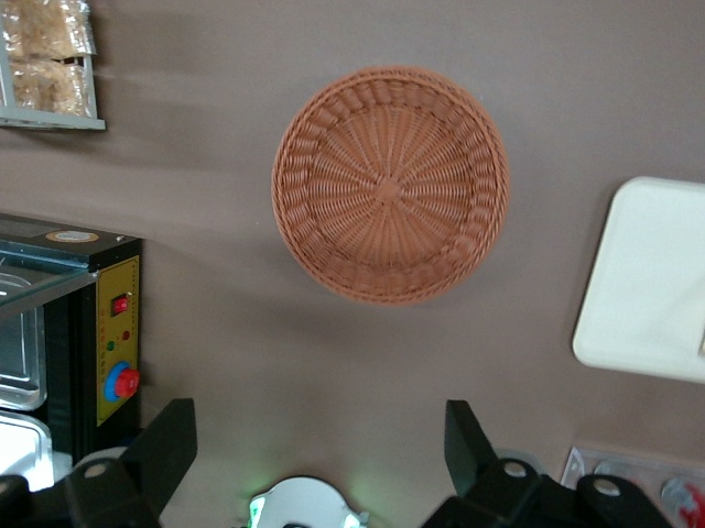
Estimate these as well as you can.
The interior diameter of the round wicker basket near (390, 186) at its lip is 274 millimeters.
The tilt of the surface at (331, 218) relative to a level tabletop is 2°.
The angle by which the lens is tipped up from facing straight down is 15°.
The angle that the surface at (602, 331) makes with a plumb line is 89°.
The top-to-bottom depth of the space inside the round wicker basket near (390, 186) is 46 millimeters.
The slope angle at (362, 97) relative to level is 57°.
